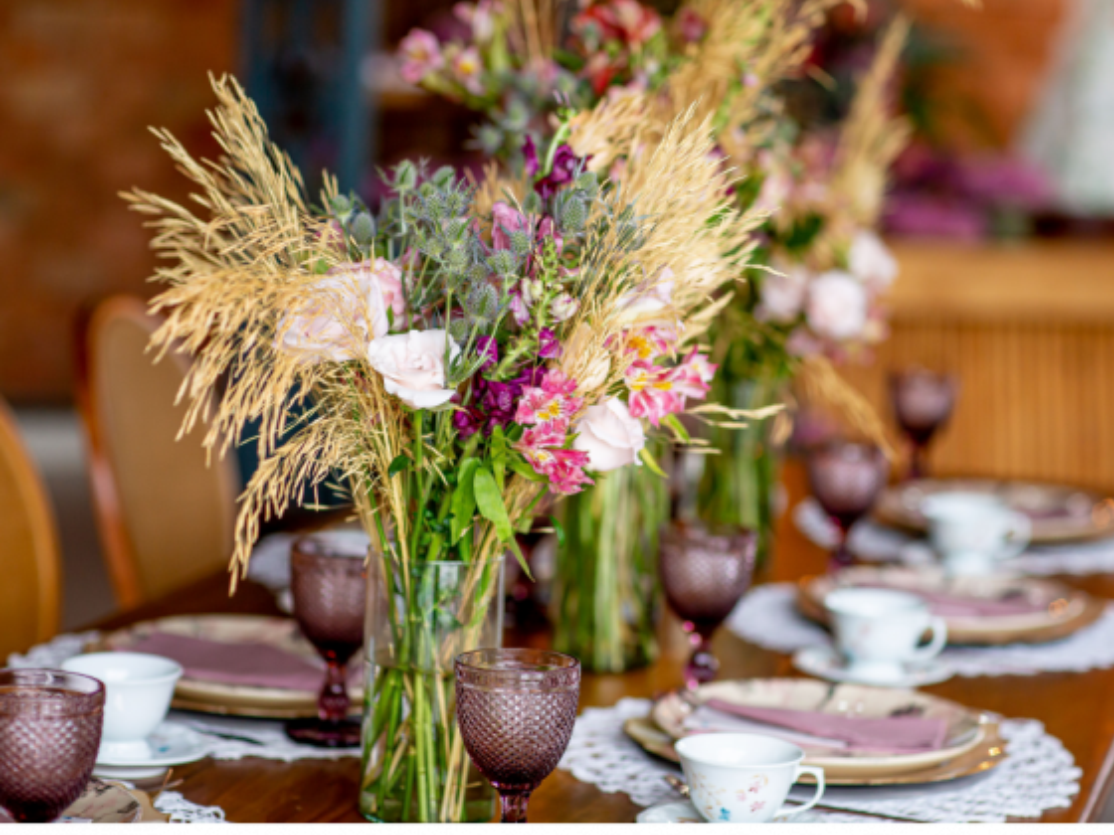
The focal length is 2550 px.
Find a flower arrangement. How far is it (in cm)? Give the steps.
Pixel: (444, 372)
Endpoints: (367, 814), (563, 116)
Size in pixels = √((563 − 367)² + (814 − 116)²) = 725 px
True size ≈ 49.9 cm
Depth = focal length × true size / size in pixels = 2550 × 49.9 / 725 = 175.5 cm
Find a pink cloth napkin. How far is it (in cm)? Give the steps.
Pixel: (846, 728)
Endpoints: (705, 706), (945, 742)
Size in pixels = √((945 − 705)² + (742 − 706)²) = 243 px
True size ≈ 18.9 cm
Depth = focal length × true size / size in pixels = 2550 × 18.9 / 243 = 198.3 cm
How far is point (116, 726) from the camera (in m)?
1.921
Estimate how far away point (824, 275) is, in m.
2.586
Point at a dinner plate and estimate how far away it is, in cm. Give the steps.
Pixel: (856, 776)
Endpoints: (625, 732), (995, 768)
Size in pixels = √((995 − 625)² + (768 − 732)²) = 372 px
True size ≈ 28.7 cm
Depth = focal length × true size / size in pixels = 2550 × 28.7 / 372 = 196.7 cm
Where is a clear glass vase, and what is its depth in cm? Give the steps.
Pixel: (424, 690)
Endpoints: (414, 826), (434, 563)
Size in pixels = √((434 − 414)² + (826 − 563)²) = 264 px
True size ≈ 18.7 cm
Depth = focal length × true size / size in pixels = 2550 × 18.7 / 264 = 180.6 cm
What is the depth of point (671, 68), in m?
2.251
